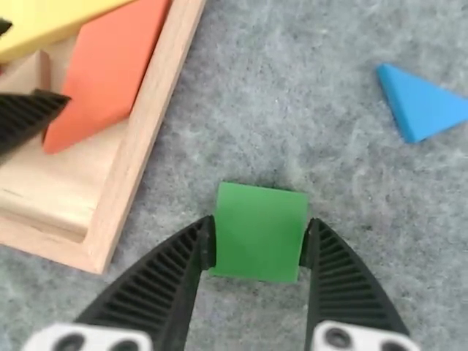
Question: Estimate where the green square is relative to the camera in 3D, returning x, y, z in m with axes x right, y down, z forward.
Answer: (0.012, 0.023, 0.129)

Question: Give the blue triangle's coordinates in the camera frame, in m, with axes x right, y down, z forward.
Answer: (0.079, -0.027, 0.136)

